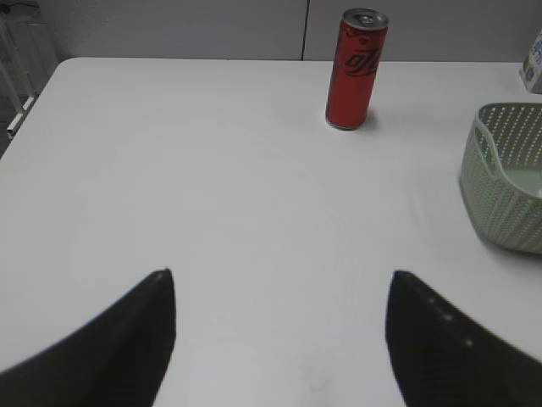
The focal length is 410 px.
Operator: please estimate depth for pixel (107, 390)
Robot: About 7.7 cm.
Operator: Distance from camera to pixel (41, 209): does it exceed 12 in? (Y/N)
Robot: Y.
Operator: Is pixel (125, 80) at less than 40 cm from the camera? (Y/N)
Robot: N.
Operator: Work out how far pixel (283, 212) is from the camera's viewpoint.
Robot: About 46.0 cm.
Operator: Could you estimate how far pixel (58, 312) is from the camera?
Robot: About 36.9 cm.
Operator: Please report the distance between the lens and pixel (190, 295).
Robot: About 38.6 cm.
